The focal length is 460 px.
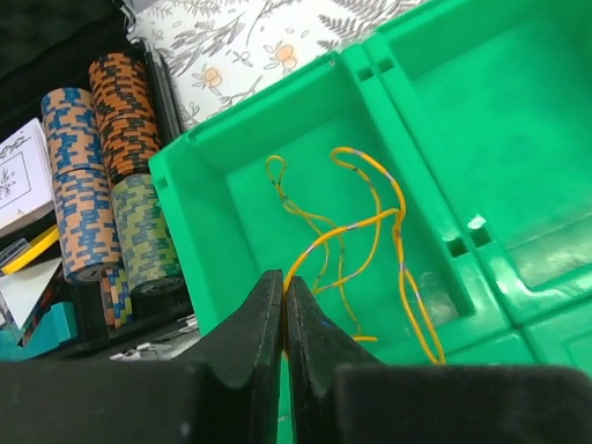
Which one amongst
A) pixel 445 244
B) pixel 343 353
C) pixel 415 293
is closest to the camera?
pixel 343 353

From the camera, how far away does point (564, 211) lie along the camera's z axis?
238mm

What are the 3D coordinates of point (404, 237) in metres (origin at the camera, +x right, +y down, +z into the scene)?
(0.061, 0.009, 0.259)

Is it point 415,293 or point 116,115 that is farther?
point 116,115

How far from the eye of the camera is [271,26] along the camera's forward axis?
33.0 cm

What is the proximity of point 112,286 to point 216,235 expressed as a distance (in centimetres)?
7.7

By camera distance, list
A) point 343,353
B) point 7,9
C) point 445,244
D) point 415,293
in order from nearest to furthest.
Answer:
point 343,353, point 445,244, point 415,293, point 7,9

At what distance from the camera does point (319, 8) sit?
32.1cm

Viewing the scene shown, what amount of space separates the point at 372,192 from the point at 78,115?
20.7 centimetres

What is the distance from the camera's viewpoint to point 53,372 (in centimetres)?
3.3

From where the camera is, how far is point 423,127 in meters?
0.194

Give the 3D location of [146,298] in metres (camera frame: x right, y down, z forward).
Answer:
(-0.090, 0.046, 0.270)

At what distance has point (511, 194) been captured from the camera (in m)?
0.248

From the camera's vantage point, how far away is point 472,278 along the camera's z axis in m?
0.172

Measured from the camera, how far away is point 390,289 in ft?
0.832

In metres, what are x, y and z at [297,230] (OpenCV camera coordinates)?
(0.001, 0.005, 0.280)

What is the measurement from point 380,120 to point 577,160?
0.121 metres

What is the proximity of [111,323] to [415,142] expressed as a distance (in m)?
0.200

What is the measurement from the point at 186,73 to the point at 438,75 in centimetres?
18.3

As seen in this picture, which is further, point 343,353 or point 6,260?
point 6,260

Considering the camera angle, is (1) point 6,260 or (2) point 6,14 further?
(1) point 6,260

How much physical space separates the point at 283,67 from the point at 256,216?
10.9cm

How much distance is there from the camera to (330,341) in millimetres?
88
